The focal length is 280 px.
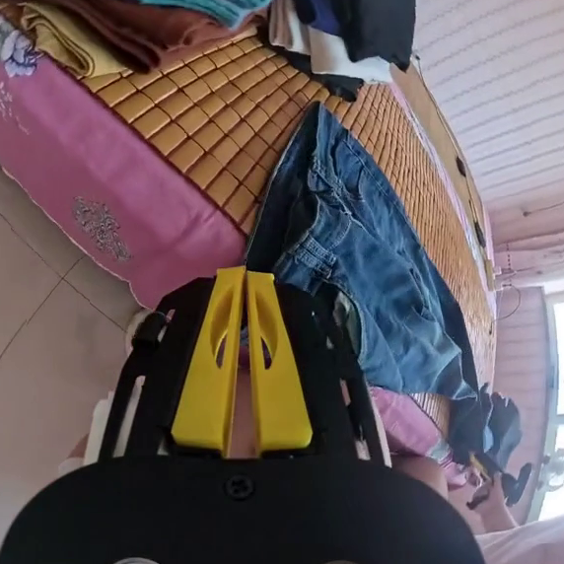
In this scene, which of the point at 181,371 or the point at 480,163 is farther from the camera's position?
the point at 480,163

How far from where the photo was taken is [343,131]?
0.407 metres

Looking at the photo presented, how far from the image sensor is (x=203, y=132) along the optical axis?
26.2 centimetres

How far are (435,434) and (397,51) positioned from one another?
0.851 metres

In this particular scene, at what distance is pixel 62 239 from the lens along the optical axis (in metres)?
0.540

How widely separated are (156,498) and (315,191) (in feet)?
1.006

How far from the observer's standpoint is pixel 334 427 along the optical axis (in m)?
0.065

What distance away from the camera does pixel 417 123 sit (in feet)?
3.035

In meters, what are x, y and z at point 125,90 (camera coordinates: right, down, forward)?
(-0.150, -0.190, 0.205)

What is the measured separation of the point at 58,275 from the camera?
52.4 cm

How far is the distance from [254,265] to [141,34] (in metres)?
0.239

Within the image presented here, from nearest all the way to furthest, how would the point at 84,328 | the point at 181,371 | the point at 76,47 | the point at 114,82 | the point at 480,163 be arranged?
the point at 181,371, the point at 76,47, the point at 114,82, the point at 84,328, the point at 480,163

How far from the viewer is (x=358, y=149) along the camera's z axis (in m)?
0.422

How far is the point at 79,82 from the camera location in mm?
170

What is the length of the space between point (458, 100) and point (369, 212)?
189.2 centimetres

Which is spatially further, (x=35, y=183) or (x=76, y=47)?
(x=35, y=183)

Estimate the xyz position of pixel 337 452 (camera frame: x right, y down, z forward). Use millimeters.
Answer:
(14, 41, 60)

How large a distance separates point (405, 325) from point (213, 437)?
423 mm

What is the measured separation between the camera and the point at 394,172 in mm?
605

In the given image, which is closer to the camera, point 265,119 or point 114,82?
point 114,82

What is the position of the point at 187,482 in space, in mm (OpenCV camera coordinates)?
(-18, 41, 46)

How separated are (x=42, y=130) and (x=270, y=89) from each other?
307 mm

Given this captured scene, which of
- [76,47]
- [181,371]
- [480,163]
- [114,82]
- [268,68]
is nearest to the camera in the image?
[181,371]
